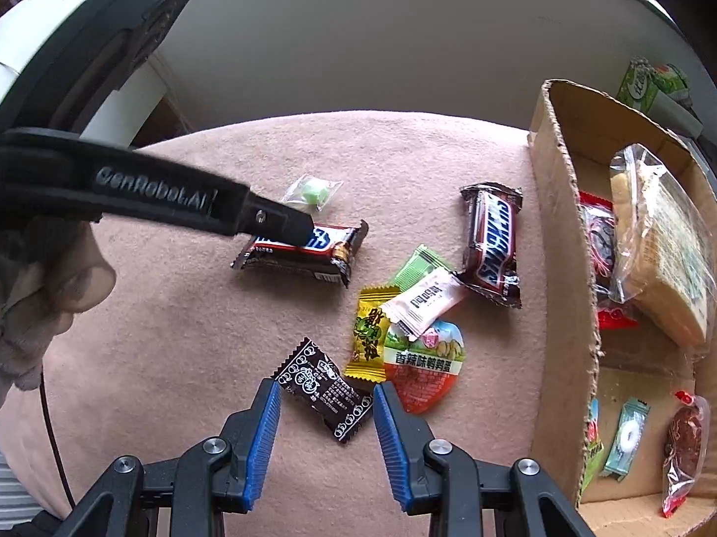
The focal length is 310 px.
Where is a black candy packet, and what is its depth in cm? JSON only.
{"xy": [322, 390], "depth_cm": 14.8}
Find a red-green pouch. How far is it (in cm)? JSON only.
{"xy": [426, 370], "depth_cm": 13.1}
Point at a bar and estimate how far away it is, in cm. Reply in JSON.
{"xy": [317, 247], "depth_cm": 15.4}
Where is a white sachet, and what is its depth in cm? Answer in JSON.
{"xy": [426, 299], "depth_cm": 13.9}
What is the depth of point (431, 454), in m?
0.07
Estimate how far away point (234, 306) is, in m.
0.18
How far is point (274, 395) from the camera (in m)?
0.11
